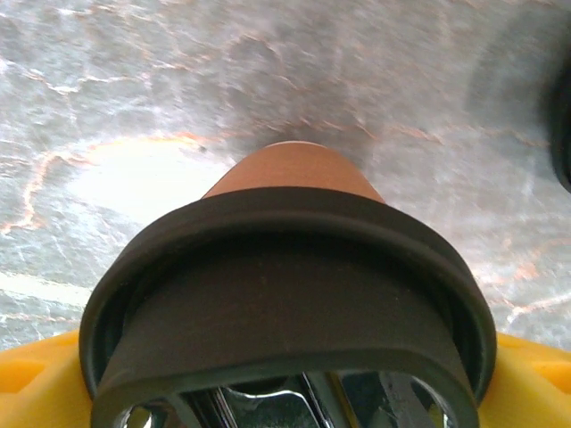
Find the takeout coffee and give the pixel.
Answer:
(294, 174)

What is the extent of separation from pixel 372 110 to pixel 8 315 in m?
0.240

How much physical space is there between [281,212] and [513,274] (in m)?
0.179

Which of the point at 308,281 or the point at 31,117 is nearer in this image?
the point at 308,281

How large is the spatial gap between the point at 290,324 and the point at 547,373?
5.3 centimetres

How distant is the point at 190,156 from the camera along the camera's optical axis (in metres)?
0.165

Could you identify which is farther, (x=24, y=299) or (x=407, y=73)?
(x=24, y=299)

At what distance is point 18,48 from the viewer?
0.483 feet

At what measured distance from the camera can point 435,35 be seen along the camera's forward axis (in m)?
0.141

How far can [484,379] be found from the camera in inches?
3.05

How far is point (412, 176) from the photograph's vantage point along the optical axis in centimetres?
16.7

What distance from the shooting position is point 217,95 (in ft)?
0.504

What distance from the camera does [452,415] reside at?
65 mm

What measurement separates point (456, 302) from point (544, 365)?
0.066ft

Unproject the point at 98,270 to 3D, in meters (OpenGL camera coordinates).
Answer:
(-0.107, -0.033, -0.194)

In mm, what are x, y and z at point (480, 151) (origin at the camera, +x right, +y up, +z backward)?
(89, 28, -161)

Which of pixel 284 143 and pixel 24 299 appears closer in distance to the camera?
pixel 284 143

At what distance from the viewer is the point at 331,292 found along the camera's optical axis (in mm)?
63
